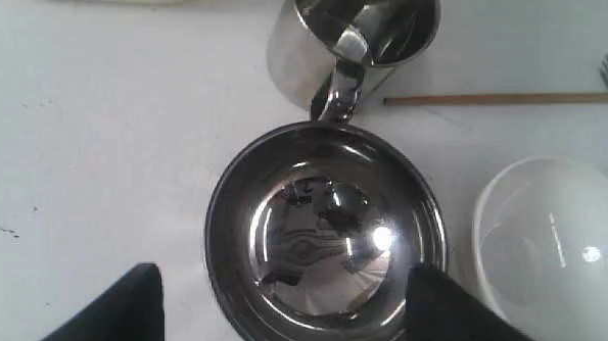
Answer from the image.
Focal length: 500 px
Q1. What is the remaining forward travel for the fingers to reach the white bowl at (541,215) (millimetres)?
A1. Looks like 184 millimetres.

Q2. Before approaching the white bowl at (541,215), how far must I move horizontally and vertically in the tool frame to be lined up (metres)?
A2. You'd move 0.161 metres right and 0.069 metres down.

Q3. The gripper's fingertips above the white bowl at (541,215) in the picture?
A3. No.

